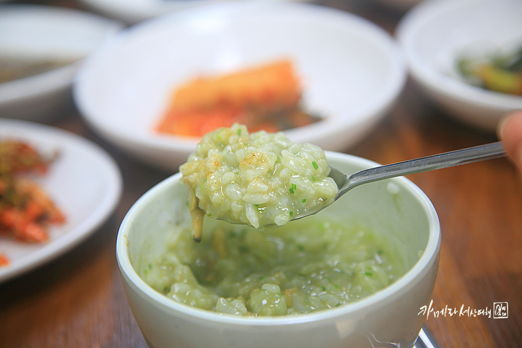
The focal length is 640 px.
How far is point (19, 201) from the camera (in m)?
0.329
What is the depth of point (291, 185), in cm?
21.9
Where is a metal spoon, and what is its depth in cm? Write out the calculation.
Location: (414, 167)
Edge pixels: (296, 218), (503, 147)
Size in pixels = √((503 - 296)² + (218 - 147)²) = 219 px
Actual size ≈ 7.5 cm
Depth = focal length × actual size / size in pixels = 640 × 7.5 / 219 = 21.9 cm
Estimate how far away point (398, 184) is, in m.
0.230
